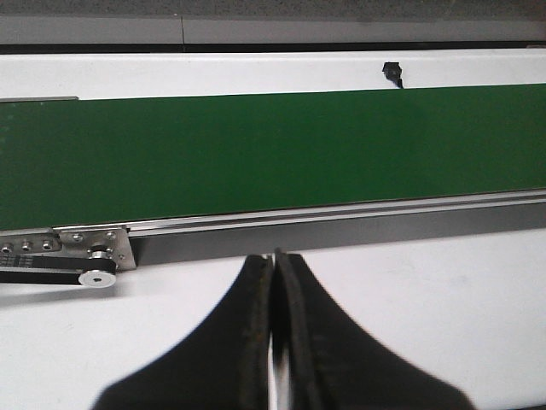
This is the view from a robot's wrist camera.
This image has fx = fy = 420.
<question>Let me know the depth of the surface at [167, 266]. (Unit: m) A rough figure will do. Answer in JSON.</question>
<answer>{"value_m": 0.38}</answer>
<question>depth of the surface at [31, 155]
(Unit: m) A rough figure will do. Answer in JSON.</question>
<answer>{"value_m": 0.36}</answer>
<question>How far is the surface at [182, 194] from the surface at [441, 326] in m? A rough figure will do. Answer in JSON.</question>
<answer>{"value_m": 0.25}</answer>
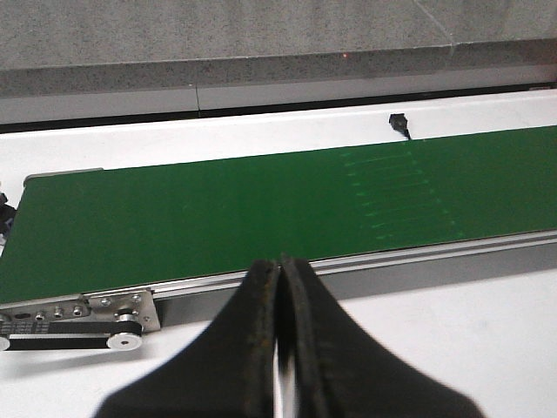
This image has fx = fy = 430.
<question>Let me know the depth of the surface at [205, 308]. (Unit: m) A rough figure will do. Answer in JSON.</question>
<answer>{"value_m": 0.42}</answer>
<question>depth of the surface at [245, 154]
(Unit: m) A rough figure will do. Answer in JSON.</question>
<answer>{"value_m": 0.58}</answer>
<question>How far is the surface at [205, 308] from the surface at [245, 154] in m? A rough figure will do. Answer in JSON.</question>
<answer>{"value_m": 0.23}</answer>
